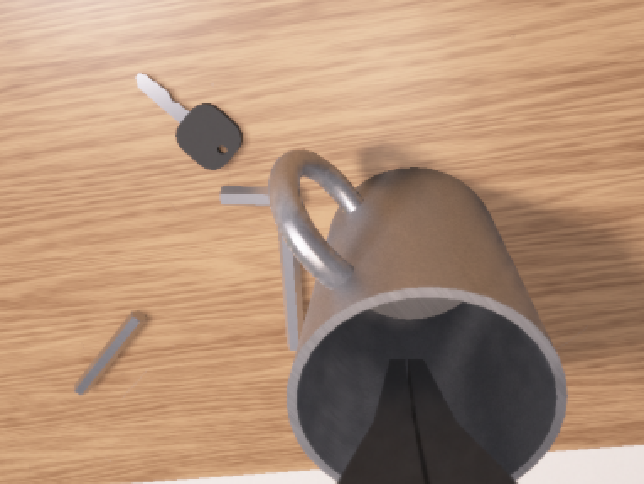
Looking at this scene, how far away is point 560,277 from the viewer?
24.8 cm

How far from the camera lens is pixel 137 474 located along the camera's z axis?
336mm

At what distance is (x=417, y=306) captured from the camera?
25.9 cm

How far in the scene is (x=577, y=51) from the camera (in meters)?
0.207

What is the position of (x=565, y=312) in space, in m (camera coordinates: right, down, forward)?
(0.124, 0.036, 0.255)

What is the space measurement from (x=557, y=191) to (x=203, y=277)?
0.177 meters

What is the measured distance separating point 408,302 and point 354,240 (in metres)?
0.091

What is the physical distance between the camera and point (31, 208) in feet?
0.875

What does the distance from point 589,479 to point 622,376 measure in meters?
0.079

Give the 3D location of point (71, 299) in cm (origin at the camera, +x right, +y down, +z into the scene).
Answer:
(-13.1, 3.1, 28.6)

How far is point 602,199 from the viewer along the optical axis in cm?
23.0

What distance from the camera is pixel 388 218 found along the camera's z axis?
0.183 metres

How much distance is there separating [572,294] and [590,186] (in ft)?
0.184

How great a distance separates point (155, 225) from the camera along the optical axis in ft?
0.861
